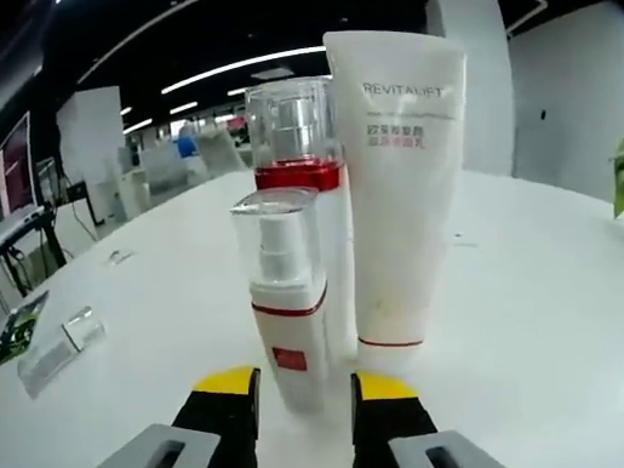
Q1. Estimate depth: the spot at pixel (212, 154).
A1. 68.8 inches.

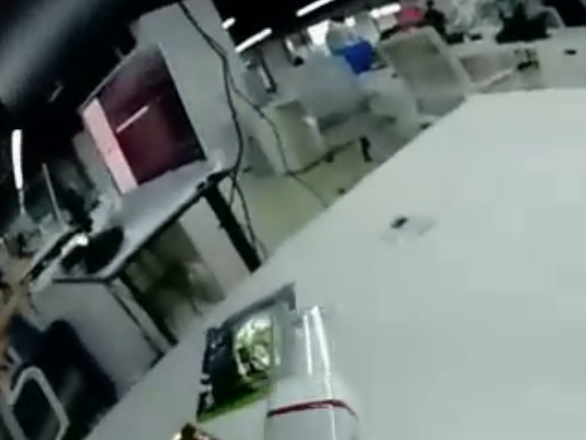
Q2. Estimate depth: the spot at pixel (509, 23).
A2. 77.4 inches.

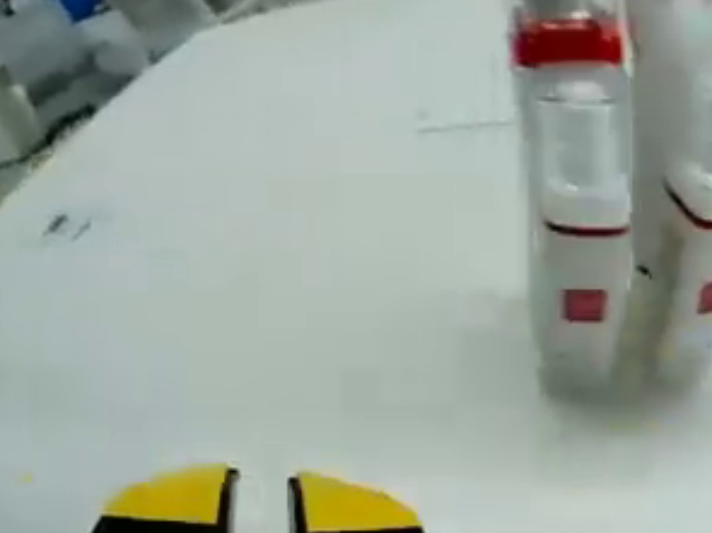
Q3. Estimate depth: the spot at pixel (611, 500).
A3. 6.0 inches.

